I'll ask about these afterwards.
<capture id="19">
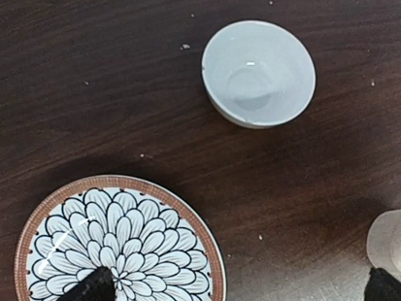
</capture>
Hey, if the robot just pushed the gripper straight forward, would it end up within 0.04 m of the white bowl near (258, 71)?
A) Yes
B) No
A
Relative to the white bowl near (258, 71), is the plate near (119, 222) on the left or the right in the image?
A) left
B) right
A
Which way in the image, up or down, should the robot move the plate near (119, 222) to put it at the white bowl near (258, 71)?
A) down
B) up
B
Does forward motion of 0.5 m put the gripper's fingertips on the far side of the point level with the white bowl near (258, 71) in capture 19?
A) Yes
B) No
A
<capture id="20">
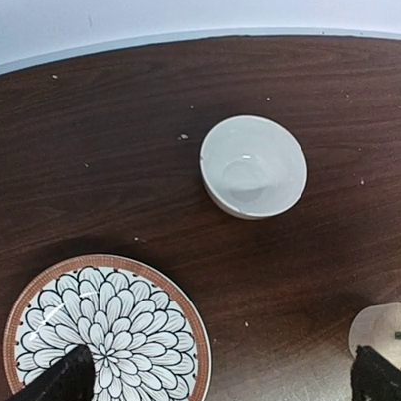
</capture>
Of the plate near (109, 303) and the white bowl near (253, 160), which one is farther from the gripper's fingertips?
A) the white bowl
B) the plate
A
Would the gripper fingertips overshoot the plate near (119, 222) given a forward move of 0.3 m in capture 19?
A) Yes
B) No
A
